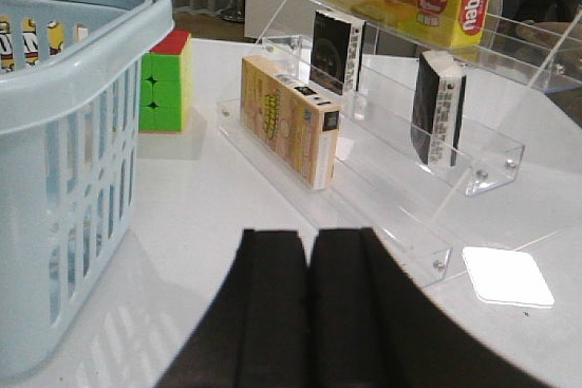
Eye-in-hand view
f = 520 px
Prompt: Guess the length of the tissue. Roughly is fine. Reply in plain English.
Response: Lengthwise, the tissue comes in at around 83 mm.

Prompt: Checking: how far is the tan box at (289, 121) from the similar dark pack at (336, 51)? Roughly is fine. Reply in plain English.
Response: From the tan box to the similar dark pack it is 81 mm.

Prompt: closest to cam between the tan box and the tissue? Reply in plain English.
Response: Of the tan box and the tissue, nearest the camera position is the tissue.

